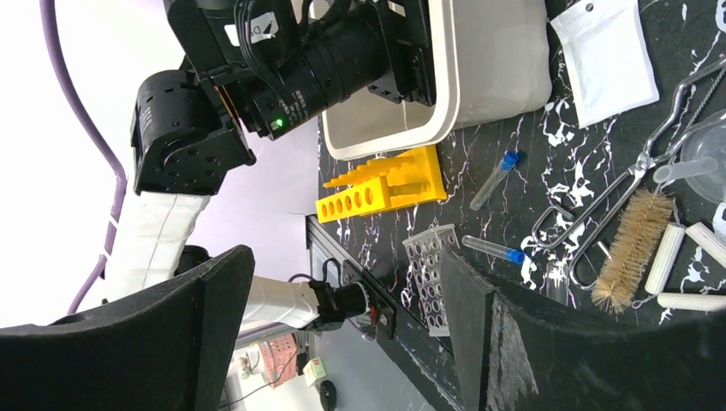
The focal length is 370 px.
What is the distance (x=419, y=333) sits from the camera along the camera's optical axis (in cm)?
58.5

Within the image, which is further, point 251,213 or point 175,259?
point 251,213

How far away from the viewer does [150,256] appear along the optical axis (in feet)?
1.100

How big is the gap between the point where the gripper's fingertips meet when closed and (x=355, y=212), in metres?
0.364

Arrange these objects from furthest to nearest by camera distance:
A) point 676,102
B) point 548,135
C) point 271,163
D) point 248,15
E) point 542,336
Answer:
point 271,163, point 548,135, point 676,102, point 248,15, point 542,336

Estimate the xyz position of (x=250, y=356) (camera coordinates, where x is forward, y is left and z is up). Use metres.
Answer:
(1.562, 0.479, -0.623)

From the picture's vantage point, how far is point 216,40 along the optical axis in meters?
0.217

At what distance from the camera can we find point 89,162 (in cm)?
69.6

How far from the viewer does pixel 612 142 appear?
0.291 meters

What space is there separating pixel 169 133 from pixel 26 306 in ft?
2.559

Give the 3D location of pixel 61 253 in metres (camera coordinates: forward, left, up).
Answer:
(0.729, 0.601, -0.089)

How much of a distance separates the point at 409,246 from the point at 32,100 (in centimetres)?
68.2

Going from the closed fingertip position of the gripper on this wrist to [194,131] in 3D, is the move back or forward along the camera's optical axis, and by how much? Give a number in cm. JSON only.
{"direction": "forward", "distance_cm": 9.4}

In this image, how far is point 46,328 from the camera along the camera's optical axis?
0.062 meters

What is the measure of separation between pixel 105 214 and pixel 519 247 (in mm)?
770

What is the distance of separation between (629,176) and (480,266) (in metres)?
0.195

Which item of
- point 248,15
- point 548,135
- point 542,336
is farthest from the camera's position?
point 548,135

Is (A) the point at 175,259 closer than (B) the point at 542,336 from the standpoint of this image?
No

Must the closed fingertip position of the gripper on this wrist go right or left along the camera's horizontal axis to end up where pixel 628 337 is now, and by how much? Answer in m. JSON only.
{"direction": "right", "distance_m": 0.040}

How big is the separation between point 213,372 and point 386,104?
0.384m

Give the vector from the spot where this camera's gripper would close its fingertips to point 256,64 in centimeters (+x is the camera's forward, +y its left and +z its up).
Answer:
(8.0, 5.9, 10.7)

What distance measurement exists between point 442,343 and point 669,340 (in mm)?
530

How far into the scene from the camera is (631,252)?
0.899ft

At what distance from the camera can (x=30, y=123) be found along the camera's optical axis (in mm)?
636

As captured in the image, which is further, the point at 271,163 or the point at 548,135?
the point at 271,163

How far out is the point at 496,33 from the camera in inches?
10.87

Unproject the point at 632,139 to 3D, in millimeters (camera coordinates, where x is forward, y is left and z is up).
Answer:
(278, -203, 53)
